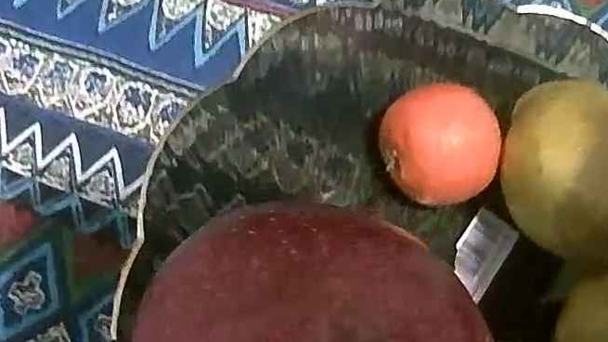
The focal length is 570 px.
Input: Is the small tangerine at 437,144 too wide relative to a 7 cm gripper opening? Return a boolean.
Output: false
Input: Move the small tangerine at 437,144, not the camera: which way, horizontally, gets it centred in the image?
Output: left
